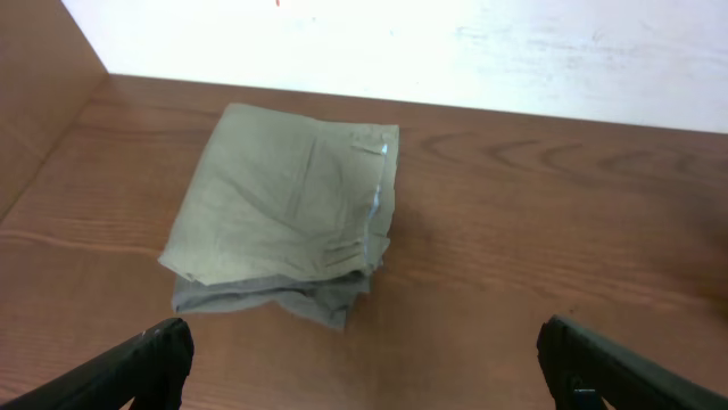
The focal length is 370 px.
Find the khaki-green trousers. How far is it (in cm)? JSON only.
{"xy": [289, 205], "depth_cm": 50.4}
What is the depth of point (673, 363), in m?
0.46
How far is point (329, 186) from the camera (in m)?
0.52
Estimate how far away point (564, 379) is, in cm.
8.5
